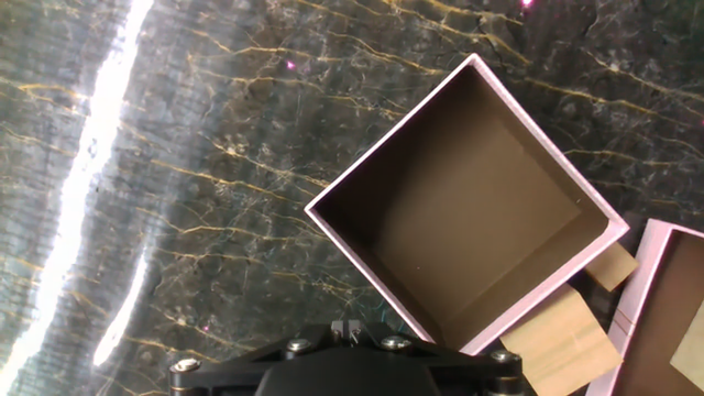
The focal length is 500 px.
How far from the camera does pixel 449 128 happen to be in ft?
1.231

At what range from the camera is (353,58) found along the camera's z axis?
1.234 feet

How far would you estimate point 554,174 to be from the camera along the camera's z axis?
0.373m

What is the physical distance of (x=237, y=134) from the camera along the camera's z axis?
38.8 cm

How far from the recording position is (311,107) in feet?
1.254

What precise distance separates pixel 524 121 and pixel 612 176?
0.111 meters

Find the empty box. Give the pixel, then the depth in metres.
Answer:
(483, 209), 0.381 metres

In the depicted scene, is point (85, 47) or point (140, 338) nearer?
point (85, 47)

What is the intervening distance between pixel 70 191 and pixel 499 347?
14.22 inches

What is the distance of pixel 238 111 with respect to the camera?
1.266 ft

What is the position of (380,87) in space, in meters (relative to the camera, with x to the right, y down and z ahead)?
(0.019, -0.081, 0.378)

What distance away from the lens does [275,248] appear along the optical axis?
0.398 meters

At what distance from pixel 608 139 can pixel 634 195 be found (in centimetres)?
4.7

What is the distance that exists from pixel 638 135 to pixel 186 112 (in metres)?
0.343

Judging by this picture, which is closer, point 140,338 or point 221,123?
point 221,123

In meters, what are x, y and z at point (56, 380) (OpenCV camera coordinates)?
(-0.252, 0.158, 0.421)

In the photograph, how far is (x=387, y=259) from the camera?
39.0 cm
